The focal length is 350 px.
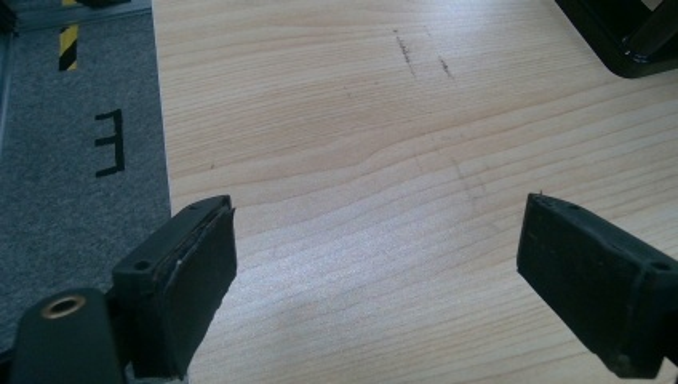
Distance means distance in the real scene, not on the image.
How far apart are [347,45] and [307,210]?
0.114 meters

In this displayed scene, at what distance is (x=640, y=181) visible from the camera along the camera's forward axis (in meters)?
0.181

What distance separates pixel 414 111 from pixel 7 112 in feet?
3.952

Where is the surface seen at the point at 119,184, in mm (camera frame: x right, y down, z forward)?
(-541, -18, 847)

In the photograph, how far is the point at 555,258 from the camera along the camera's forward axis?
0.279 ft

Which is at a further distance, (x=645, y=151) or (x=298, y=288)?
(x=645, y=151)

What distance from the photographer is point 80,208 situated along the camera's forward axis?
821 millimetres

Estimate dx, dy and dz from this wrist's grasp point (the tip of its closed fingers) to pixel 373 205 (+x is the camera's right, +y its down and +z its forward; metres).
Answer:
(0.008, -0.001, 0.062)

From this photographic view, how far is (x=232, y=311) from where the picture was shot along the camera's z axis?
6.09 inches

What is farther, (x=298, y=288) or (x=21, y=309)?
(x=21, y=309)

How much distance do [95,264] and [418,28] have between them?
848mm

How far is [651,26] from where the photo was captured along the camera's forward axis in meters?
0.190

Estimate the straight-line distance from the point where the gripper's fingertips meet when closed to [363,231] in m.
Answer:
0.058

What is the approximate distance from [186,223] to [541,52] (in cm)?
23.6

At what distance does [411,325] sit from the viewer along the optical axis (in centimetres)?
15.2

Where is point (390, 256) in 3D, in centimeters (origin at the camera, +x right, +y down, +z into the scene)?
(2.4, 3.1, 16.5)

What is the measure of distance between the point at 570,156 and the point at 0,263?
1.068 m

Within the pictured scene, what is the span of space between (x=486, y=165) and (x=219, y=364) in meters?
0.161

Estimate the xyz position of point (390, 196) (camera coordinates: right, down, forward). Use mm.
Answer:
(26, 2, 178)

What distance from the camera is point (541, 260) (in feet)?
0.296

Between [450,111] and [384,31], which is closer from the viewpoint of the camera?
[450,111]

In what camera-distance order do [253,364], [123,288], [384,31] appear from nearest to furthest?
1. [123,288]
2. [253,364]
3. [384,31]

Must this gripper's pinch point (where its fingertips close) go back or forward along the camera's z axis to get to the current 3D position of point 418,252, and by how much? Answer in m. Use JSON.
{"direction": "forward", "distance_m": 0.052}

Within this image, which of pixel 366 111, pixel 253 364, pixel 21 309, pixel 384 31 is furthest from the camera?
pixel 21 309

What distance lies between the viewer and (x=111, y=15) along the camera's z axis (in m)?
1.086

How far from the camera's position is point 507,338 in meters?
0.150

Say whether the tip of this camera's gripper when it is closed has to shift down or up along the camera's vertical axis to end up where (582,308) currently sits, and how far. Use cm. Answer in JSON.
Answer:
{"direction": "down", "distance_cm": 1.8}
